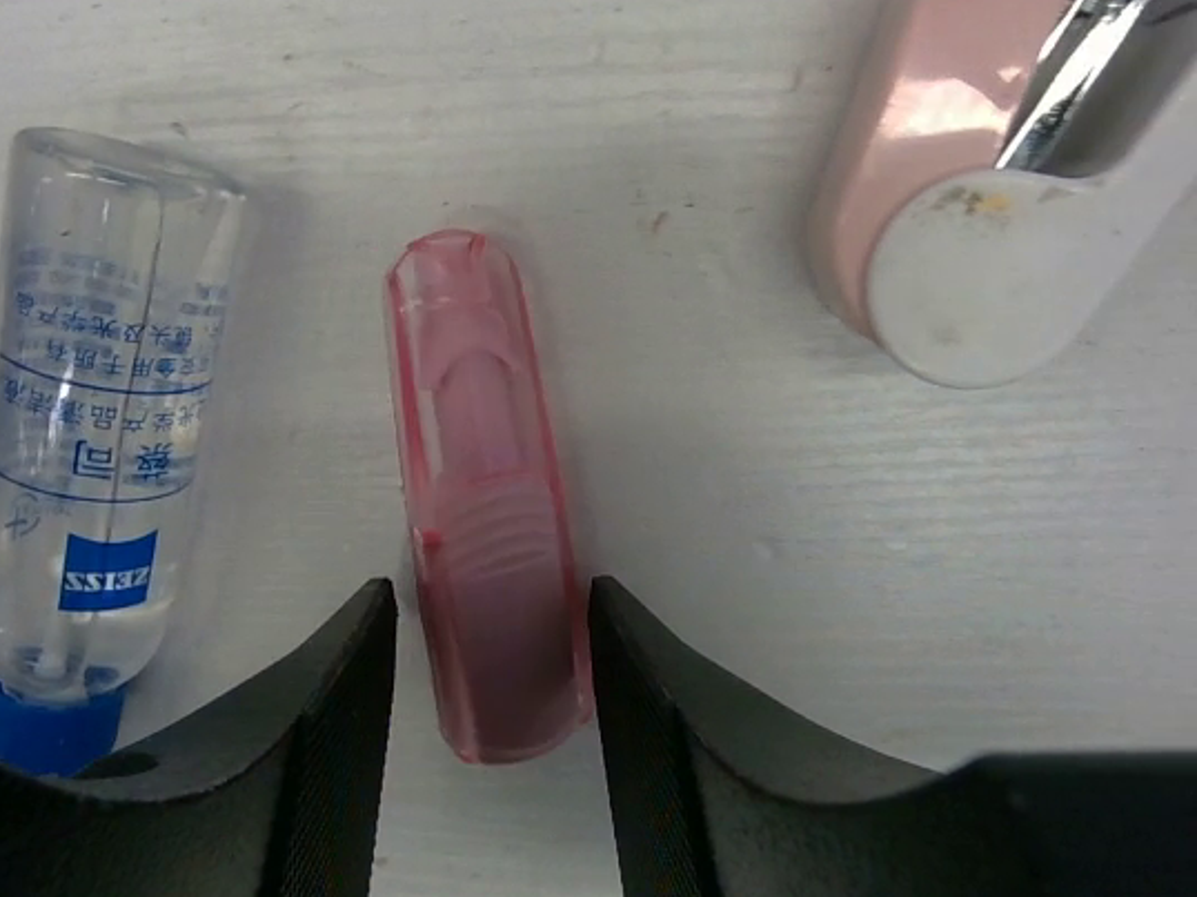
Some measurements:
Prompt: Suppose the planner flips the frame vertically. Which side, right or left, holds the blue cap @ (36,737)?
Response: left

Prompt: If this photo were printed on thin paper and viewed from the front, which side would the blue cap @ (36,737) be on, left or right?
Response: left

